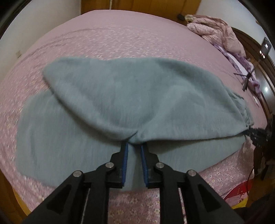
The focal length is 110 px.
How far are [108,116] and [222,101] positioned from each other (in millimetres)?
266

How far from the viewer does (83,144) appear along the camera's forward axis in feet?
0.39

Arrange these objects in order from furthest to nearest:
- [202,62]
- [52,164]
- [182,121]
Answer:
[202,62] > [182,121] > [52,164]

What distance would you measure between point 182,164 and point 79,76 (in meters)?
0.21

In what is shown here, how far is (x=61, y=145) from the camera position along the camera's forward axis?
0.11 m

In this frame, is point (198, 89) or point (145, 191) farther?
point (198, 89)

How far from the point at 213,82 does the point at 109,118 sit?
0.804 ft

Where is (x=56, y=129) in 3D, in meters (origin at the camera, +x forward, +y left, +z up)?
(0.117, 0.108, -0.018)

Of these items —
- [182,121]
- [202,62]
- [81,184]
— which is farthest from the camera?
[202,62]

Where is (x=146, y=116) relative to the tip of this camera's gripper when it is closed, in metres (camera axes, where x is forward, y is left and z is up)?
(0.008, -0.016, 0.035)

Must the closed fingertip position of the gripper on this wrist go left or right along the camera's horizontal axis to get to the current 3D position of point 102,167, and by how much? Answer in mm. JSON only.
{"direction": "left", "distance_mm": 26}

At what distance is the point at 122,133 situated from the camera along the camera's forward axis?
12.4cm

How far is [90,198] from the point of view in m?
0.04

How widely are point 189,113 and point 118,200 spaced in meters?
0.16

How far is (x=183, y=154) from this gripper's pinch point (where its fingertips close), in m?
0.08

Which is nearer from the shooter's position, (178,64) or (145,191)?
(145,191)

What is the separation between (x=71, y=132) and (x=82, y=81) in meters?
0.08

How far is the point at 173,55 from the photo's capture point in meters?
0.27

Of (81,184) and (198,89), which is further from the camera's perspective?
(198,89)

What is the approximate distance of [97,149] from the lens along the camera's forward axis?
0.12 metres

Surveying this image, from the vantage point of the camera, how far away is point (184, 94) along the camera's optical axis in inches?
6.48

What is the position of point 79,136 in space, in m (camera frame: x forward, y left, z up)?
(0.122, 0.071, -0.025)

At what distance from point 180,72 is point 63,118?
22.5cm

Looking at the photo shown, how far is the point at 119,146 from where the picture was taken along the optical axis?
0.415 ft

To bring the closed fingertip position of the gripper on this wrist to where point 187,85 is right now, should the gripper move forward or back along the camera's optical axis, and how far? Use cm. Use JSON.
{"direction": "forward", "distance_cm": 5.3}

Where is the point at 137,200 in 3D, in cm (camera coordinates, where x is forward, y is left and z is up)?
(10.3, -0.4, -10.5)

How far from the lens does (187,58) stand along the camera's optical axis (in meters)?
0.28
